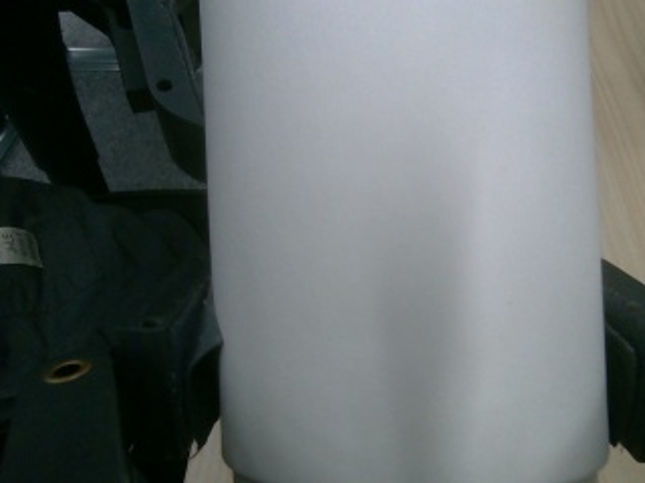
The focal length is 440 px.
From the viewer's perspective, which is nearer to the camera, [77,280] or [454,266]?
[454,266]

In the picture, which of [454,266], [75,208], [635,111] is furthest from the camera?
[75,208]

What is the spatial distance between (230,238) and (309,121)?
0.075 ft

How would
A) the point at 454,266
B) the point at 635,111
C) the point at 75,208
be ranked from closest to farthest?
the point at 454,266 < the point at 635,111 < the point at 75,208

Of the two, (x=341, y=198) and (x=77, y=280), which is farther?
(x=77, y=280)

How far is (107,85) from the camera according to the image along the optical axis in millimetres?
1215

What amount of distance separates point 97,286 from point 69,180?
0.196 meters

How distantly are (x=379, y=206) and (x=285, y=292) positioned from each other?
1.9 centimetres

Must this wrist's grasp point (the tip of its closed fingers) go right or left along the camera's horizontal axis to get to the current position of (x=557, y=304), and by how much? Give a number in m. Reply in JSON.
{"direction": "right", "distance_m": 0.020}

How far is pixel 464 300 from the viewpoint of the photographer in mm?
60

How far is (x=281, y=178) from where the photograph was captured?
65 mm

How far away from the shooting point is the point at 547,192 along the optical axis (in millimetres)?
63

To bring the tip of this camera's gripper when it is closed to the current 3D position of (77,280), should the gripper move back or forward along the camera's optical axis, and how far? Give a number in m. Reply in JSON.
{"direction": "forward", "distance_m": 0.201}

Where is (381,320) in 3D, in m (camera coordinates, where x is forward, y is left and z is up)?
(0.061, -0.008, -0.011)

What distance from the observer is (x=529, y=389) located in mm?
62

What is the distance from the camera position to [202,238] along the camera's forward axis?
0.351 metres

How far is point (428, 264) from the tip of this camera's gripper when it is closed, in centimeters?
5.1

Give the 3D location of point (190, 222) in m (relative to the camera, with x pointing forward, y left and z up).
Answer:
(0.374, 0.110, 0.016)

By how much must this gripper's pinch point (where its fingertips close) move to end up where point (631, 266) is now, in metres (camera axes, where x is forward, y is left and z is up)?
(0.098, -0.139, -0.006)

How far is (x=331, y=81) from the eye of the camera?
0.201ft

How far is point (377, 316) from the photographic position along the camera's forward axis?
6.1 centimetres

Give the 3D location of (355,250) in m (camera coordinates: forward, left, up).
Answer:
(0.061, -0.005, -0.001)

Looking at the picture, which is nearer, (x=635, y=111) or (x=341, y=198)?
(x=341, y=198)

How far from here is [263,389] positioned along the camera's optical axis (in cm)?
6.7

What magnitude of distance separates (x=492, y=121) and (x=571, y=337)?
3.5cm
